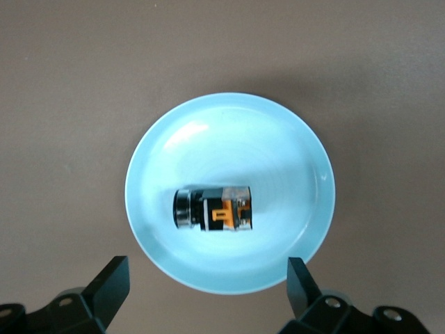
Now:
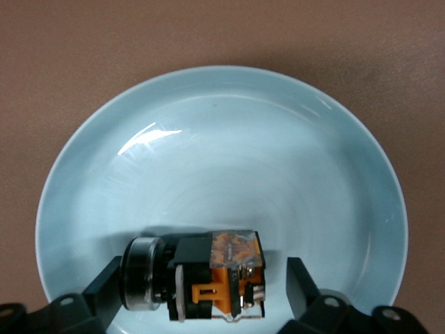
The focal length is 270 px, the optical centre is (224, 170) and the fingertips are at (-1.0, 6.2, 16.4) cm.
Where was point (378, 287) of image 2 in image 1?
[321, 218]
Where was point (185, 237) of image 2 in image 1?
[207, 189]
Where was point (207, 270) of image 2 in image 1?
[220, 202]
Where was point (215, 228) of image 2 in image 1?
[225, 185]
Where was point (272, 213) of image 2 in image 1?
[258, 176]
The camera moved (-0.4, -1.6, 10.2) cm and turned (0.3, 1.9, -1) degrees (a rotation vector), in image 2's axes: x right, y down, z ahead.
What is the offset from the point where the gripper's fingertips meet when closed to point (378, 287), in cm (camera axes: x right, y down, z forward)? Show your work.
Match in image 1: (321, 218)
Lens distortion: small
Without the rotation = (321, 218) rotated by (-0.3, -1.9, 1) degrees = (310, 221)
Disparity in x = 310 - 378 = -68 px
Pixels from centre = 310 - 224 = 86 px
Depth = (focal length * move right - pixels from centre * move ahead) / disparity = (270 * (-0.4) - 86 * 10.2) / (-68) = (-108 - 877.2) / (-68) = -985.2 / (-68) = 14.5 cm
Right of the camera: about 8.4 cm
Down from the camera: about 6.4 cm
From the fingertips = (right, down, depth) - fingertips = (8.4, 6.4, 14.5) - (-1.0, 6.2, 16.4) = (9.4, 0.2, -1.9) cm
If I closed now, would that point be between the fingertips? no
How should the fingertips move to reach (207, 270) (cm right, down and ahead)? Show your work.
Match in image 1: (220, 202)
Lens distortion: small
Without the rotation = (220, 202) rotated by (-0.3, -1.9, 1) degrees = (210, 203)
Disparity in y = 203 - 270 = -67 px
Pixels from centre = 203 - 170 = 33 px
Depth = (focal length * move down - pixels from centre * move ahead) / disparity = (270 * (-1.6) - 33 * 10.2) / (-67) = (-432 - 336.6) / (-67) = -768.6 / (-67) = 11.5 cm
Right of the camera = (x - centre x) * depth / focal length = (207 - 224) * 11.5 / 270 = -0.7 cm
Down from the camera = (y - centre y) * depth / focal length = (270 - 170) * 11.5 / 270 = 4.3 cm
From the fingertips = (right, down, depth) - fingertips = (-0.7, 4.3, 11.5) - (-1.0, 6.2, 16.4) = (0.3, -1.9, -4.9) cm
If I closed now, would that point be between the fingertips? no
